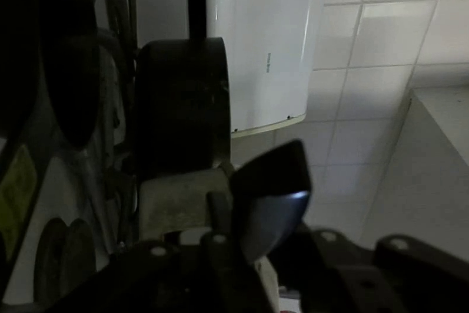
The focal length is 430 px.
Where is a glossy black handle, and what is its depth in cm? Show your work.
Pixel: (268, 220)
Opposite edges: (253, 160), (290, 234)
Span in the image = sqrt((290 - 253)**2 + (234 - 160)**2) = 83 px
Physical span ~ 2.2 cm
Depth = focal length * physical span / span in the image = 430 * 2.2 / 83 = 11.4 cm
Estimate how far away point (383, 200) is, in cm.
87.8
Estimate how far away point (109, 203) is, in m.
0.322
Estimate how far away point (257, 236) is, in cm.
11.6
